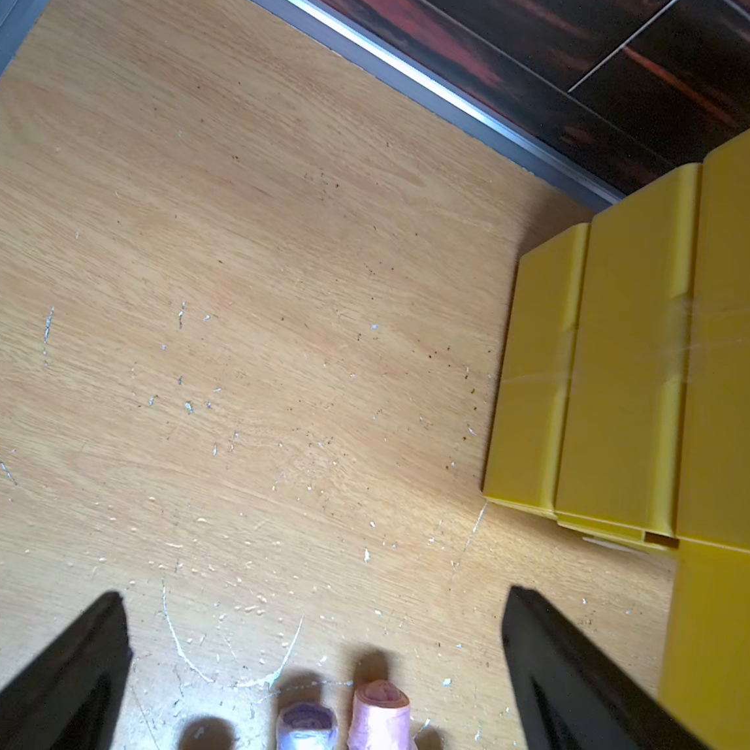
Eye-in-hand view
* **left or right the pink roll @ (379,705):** right
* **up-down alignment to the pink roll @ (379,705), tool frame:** down: 225 mm
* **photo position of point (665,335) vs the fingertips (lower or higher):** higher
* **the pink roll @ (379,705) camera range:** 284 mm
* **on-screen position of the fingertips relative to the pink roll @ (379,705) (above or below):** above
